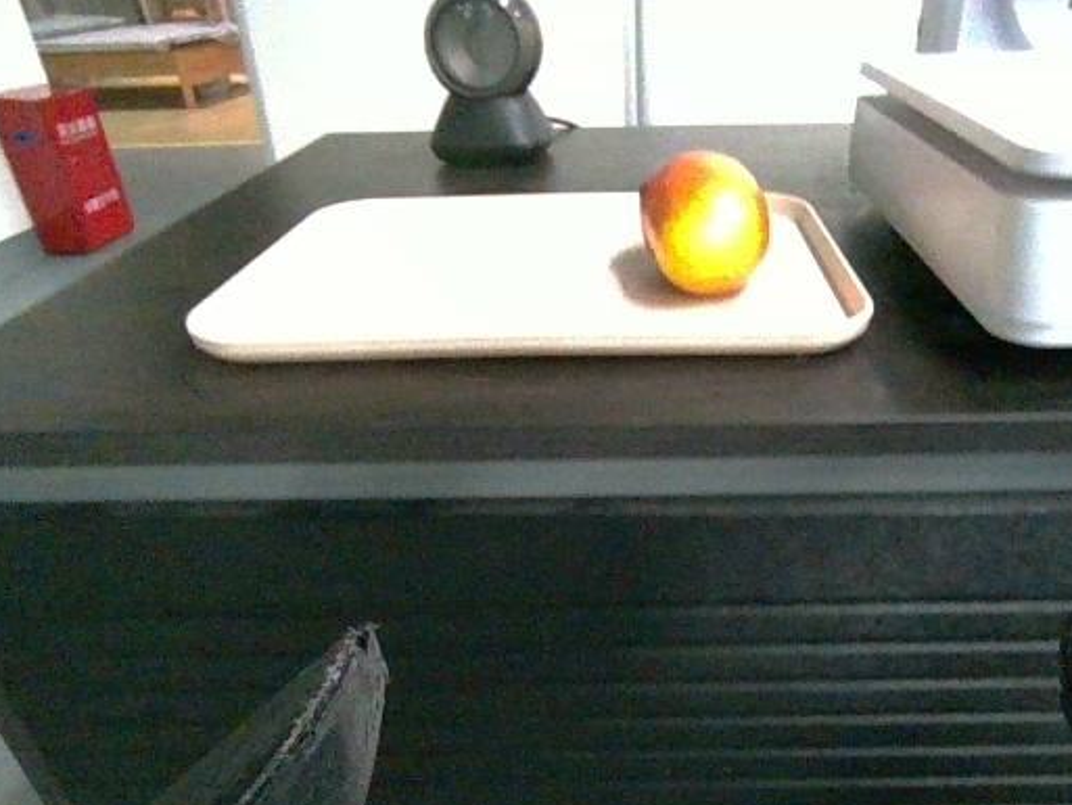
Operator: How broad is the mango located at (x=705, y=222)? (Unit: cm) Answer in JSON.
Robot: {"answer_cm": 6.1}
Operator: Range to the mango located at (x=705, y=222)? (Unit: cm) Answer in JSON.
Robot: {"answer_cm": 38.0}
